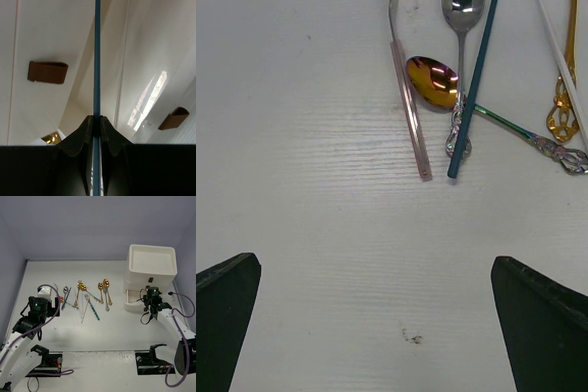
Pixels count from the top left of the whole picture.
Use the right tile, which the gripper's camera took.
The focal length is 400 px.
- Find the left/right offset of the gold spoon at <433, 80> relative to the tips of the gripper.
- right: 0.039m
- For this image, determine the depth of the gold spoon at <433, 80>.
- roughly 0.307m
